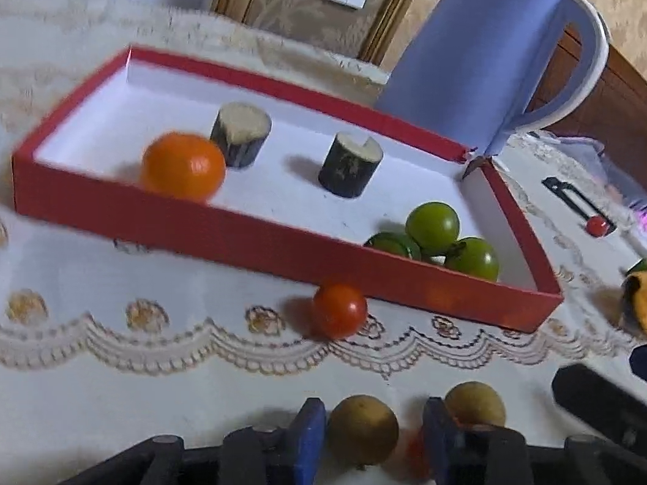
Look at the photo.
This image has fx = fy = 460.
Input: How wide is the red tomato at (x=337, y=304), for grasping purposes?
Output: Maybe 25 millimetres.
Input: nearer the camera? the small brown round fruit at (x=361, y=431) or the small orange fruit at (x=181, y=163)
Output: Should be the small brown round fruit.
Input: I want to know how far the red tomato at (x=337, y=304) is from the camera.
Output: Roughly 198 millimetres.
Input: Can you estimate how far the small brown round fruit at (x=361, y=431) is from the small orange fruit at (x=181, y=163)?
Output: Around 151 millimetres.
